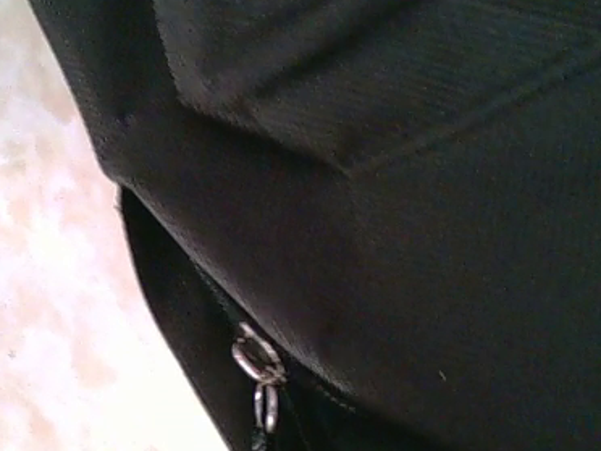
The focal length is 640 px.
Depth reading at point x=121, y=285 in cm? Roughly is fine.
24

Point x=36, y=304 and point x=10, y=222: distance in cm? Roughly is fine.
4

Say how far point x=37, y=26 is from point x=121, y=285. In cm, please. Roughly is fine.
11

Say the depth of point x=37, y=26. In cm, please. Roughly is fine.
25

I want to know how far point x=10, y=222 is from the camera. In cm, please. Roughly is fine.
26

Q: distance between point x=65, y=328 and point x=13, y=374 in cm? Roughly is fine.
3

